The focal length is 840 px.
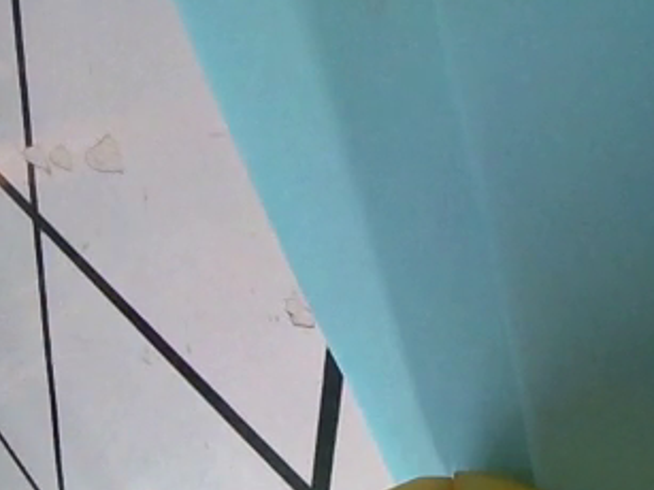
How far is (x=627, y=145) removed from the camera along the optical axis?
0.227 ft

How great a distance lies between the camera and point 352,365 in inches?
4.34

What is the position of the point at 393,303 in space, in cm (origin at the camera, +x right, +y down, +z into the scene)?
(0.8, 0.7, 9.9)

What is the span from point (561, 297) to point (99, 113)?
0.099 metres

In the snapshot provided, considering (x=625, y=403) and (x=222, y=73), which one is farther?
(x=222, y=73)

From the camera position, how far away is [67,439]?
21.9cm

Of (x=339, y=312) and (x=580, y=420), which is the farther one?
(x=339, y=312)

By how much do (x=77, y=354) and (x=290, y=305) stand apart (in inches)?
3.63

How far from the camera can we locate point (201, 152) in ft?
0.415

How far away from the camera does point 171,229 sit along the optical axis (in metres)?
0.141

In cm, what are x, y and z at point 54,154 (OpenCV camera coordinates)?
(-5.3, -1.8, 17.2)

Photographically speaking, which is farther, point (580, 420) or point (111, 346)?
point (111, 346)

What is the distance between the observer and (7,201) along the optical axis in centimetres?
20.4

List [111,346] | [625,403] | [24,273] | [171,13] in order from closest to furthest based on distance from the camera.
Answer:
[625,403]
[171,13]
[111,346]
[24,273]

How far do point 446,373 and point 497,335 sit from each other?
10 mm

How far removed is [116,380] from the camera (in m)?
0.180

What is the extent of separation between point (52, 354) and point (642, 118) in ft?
0.564

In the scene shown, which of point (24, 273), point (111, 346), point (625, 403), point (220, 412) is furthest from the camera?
point (24, 273)

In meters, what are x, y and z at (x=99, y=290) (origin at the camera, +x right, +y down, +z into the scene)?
(-0.045, 0.009, 0.174)

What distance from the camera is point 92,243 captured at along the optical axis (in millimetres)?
170

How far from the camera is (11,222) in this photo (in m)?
0.206
